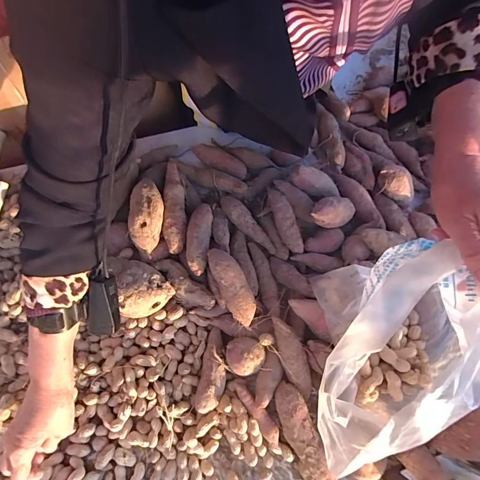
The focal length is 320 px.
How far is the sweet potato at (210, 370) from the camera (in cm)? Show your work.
Endpoints: (220, 331), (202, 414)
True size: about 13.0 cm
Size in the image = sqrt((220 - 202)^2 + (414 - 331)^2) = 85 px
Depth = focal length * true size / size in the image = 320 * 13.0 / 85 = 48.9 cm
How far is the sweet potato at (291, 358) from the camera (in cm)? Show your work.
Endpoints: (280, 319), (306, 399)
True size: about 12.9 cm
Size in the image = sqrt((306 - 280)^2 + (399 - 319)^2) = 84 px
Depth = focal length * true size / size in the image = 320 * 12.9 / 84 = 49.1 cm
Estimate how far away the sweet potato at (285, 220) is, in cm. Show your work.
Endpoints: (275, 189), (296, 253)
True size: about 11.4 cm
Size in the image = sqrt((296 - 275)^2 + (253 - 189)^2) = 67 px
Depth = focal length * true size / size in the image = 320 * 11.4 / 67 = 54.4 cm
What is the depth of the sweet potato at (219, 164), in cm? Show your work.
Endpoints: (191, 148), (247, 170)
True size: about 11.1 cm
Size in the image = sqrt((247 - 191)^2 + (170 - 148)^2) = 60 px
Depth = focal length * true size / size in the image = 320 * 11.1 / 60 = 59.2 cm
